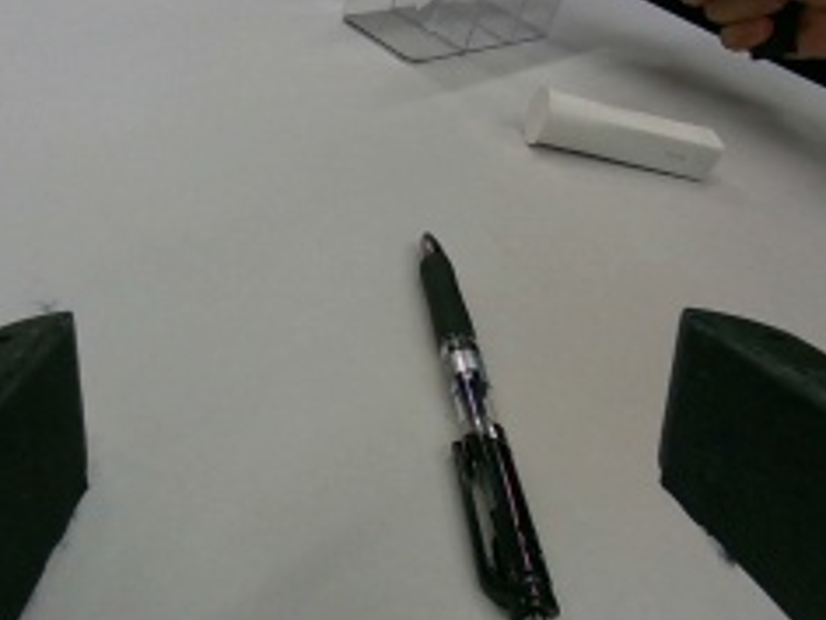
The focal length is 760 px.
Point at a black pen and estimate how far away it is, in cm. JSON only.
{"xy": [474, 418], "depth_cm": 21.0}
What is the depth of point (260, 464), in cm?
19.4
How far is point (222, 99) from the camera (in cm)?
32.9
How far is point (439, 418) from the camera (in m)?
0.218
